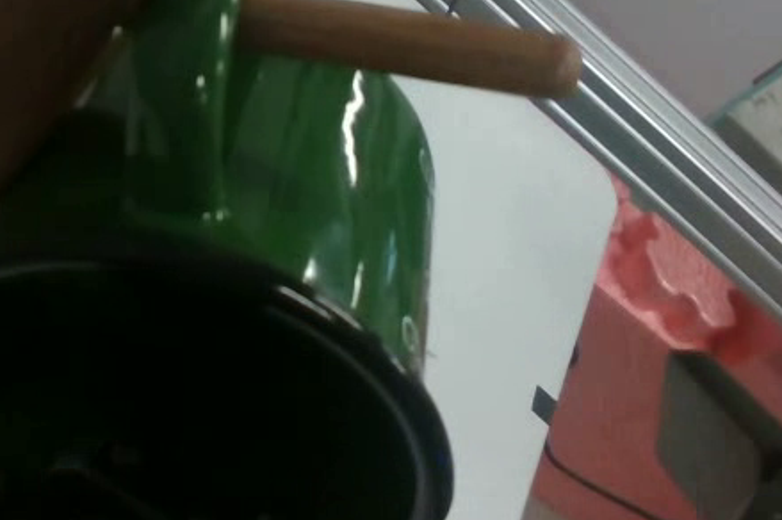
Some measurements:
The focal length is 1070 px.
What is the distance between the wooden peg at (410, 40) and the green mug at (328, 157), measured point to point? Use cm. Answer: About 2.7 cm.
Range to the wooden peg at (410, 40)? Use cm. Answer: About 15.0 cm.
